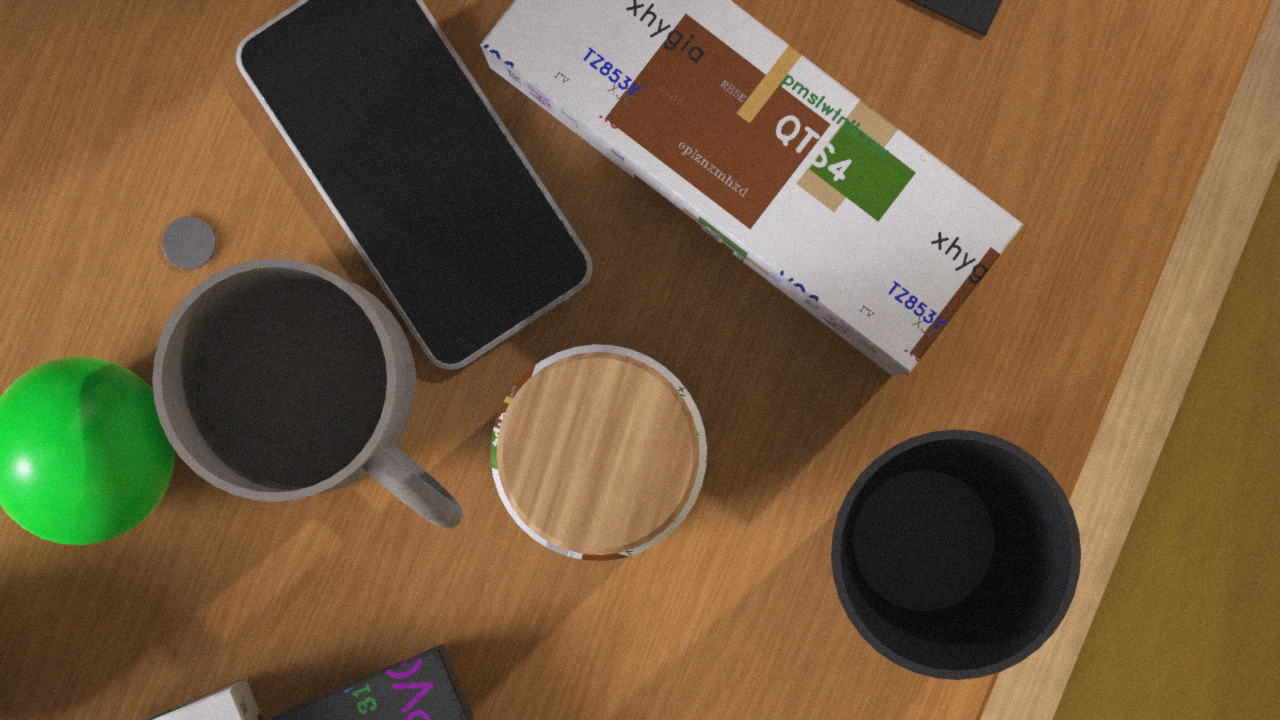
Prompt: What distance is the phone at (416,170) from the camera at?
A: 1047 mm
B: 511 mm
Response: A: 1047 mm

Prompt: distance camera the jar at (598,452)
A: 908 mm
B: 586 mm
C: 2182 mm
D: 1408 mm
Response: A: 908 mm

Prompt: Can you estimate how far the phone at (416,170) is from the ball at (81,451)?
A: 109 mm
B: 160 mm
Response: B: 160 mm

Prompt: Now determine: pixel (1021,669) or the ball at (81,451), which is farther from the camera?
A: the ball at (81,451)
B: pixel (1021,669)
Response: B: pixel (1021,669)

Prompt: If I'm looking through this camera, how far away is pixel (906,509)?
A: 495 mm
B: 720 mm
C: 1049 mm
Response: C: 1049 mm

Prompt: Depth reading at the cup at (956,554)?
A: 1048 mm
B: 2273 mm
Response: A: 1048 mm

